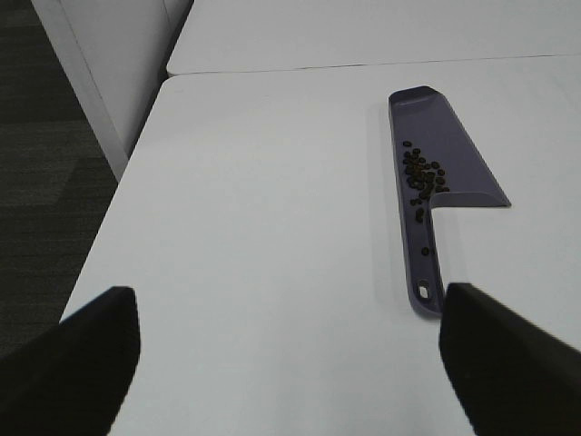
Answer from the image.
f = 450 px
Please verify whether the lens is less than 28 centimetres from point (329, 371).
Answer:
no
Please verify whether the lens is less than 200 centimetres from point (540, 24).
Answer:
yes
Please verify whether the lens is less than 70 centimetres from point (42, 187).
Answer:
no
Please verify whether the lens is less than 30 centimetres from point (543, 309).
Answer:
no
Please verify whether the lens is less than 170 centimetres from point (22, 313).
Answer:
yes
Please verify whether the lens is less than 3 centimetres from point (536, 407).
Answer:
no
